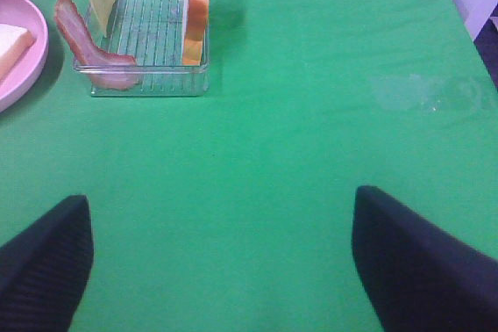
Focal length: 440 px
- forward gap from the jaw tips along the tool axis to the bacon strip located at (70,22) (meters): 0.325
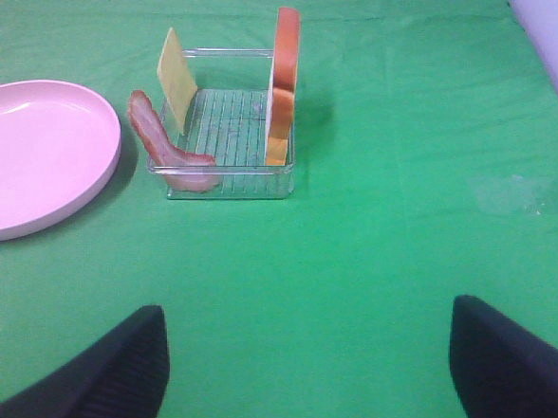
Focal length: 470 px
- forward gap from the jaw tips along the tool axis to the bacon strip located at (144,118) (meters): 0.325
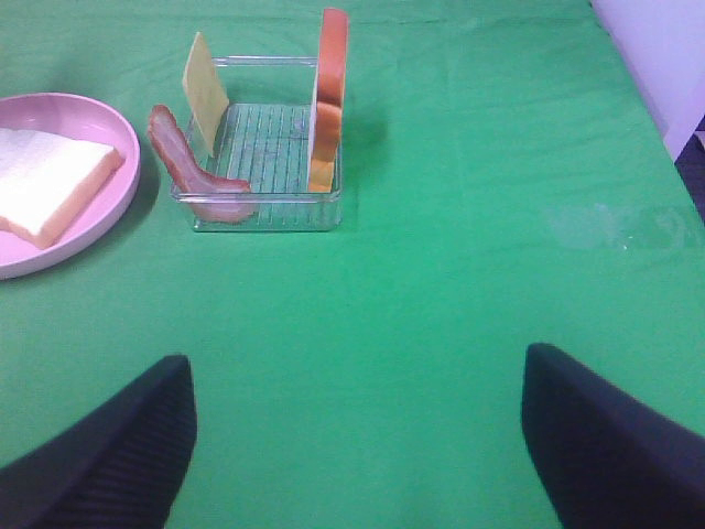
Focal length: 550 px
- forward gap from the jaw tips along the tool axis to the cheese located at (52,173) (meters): 0.356
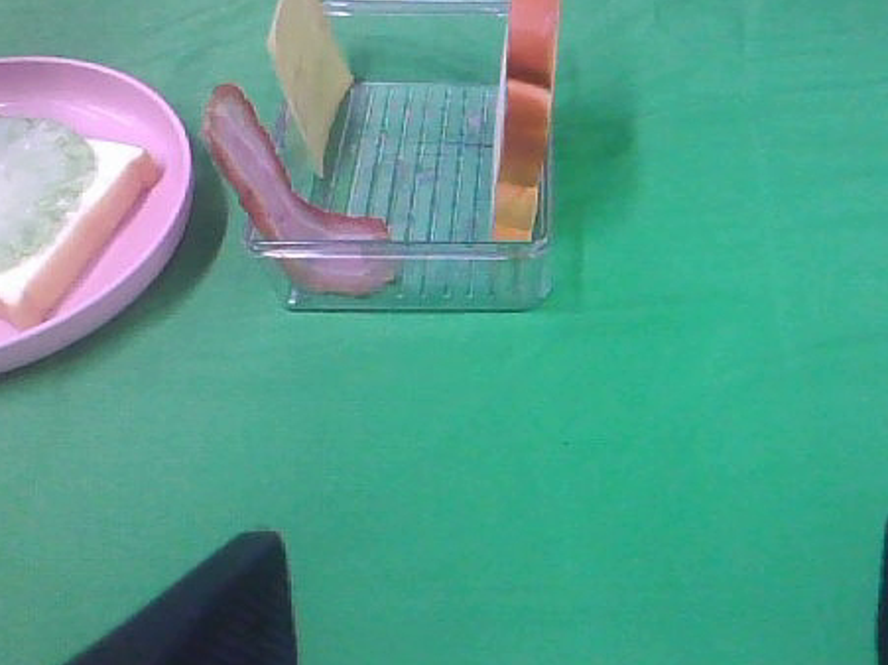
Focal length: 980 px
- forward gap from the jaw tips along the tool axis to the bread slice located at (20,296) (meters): 0.316
